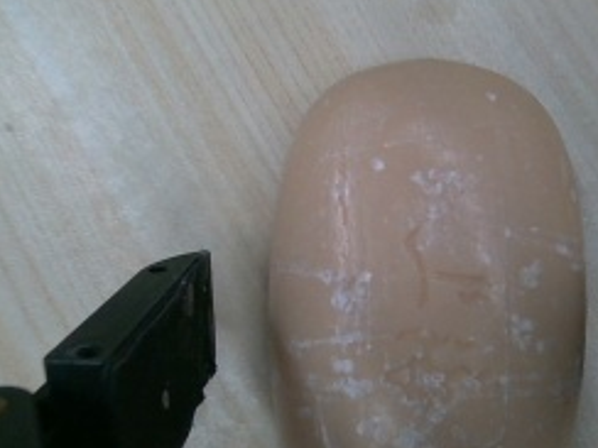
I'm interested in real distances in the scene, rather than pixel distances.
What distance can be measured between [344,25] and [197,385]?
0.261 ft

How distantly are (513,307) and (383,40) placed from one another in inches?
2.52

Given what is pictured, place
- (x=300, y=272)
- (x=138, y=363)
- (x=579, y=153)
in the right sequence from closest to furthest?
(x=138, y=363), (x=300, y=272), (x=579, y=153)

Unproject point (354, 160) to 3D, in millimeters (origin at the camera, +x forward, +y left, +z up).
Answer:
(91, -10, 11)

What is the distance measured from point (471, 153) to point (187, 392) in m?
0.061

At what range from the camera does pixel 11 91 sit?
0.122 metres

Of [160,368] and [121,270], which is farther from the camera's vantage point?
[121,270]

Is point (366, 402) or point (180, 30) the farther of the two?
point (180, 30)

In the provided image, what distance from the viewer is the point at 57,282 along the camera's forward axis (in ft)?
0.396

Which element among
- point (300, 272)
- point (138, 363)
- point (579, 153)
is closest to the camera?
point (138, 363)

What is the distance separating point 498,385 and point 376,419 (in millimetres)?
21

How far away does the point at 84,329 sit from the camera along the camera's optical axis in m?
0.071

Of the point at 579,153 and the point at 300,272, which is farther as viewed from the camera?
the point at 579,153

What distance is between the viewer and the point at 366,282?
0.290 ft

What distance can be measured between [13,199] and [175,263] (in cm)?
5.4

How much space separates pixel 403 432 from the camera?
3.42 inches

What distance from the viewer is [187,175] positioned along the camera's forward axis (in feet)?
0.390

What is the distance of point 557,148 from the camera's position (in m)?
0.094

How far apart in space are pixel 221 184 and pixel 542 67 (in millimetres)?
75

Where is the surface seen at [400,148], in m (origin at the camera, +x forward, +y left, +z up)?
(0.090, -0.018, 0.013)

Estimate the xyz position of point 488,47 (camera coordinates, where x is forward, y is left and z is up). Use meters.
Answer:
(0.114, -0.042, 0.039)

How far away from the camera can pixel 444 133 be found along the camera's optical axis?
9.0 cm

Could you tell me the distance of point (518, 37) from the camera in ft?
0.372
